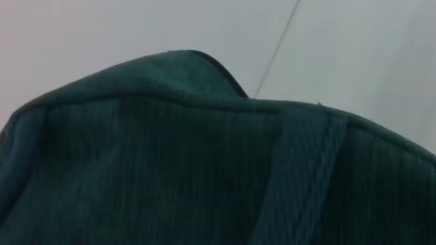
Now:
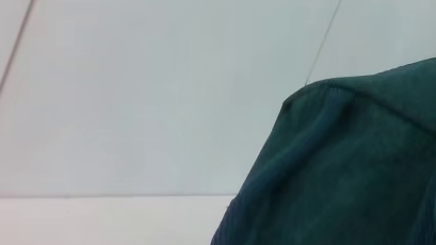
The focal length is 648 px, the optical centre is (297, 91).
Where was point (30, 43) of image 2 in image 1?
out of view
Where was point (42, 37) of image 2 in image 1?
out of view
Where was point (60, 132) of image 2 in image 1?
out of view
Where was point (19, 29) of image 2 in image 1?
out of view
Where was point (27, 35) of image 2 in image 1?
out of view
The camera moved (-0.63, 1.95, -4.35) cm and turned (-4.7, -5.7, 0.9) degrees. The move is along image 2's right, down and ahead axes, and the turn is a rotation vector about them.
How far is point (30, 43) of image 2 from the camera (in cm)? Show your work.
Match in image 1: out of view, so can't triangulate
Depth ~ 45.6 cm
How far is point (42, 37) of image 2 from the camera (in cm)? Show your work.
Match in image 1: out of view, so can't triangulate
Depth ~ 46.2 cm
